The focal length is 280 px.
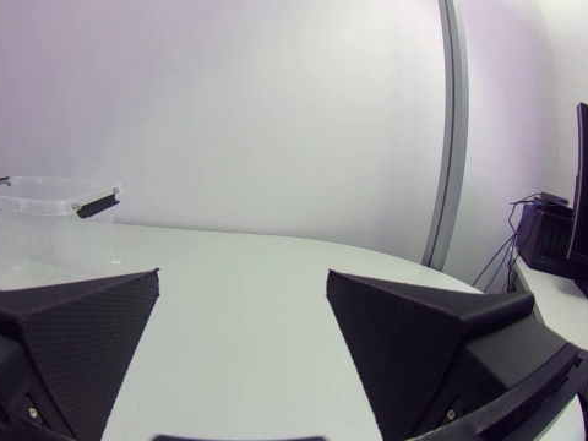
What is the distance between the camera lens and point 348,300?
0.091 m

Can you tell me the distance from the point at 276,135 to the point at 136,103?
41.5 cm

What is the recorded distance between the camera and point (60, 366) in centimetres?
3.8

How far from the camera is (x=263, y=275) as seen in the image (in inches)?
21.67

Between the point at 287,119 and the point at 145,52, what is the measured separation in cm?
46.5

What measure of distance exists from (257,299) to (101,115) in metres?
0.684

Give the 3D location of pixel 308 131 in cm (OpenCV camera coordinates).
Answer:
(4.5, -25.2, 77.0)

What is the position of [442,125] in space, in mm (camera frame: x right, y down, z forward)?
(545, -323, 855)

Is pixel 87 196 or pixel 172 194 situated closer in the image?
pixel 87 196

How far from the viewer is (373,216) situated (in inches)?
34.80

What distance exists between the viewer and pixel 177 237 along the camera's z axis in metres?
0.683

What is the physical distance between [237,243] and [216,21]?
2.079 ft

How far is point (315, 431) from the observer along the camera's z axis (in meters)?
0.218

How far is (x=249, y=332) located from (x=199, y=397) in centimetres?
13.7

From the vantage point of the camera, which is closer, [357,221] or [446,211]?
[446,211]

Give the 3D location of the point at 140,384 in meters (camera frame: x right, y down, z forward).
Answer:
(-0.156, 0.182, 0.230)

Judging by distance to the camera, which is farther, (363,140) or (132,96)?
(363,140)

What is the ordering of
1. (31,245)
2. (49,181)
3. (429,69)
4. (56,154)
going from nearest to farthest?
1. (31,245)
2. (49,181)
3. (56,154)
4. (429,69)

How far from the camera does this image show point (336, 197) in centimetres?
84.1

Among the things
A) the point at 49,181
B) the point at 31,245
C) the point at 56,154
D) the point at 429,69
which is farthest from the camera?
the point at 429,69

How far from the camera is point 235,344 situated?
337 mm

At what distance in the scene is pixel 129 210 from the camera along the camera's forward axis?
72.2cm

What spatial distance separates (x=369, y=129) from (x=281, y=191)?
335 millimetres
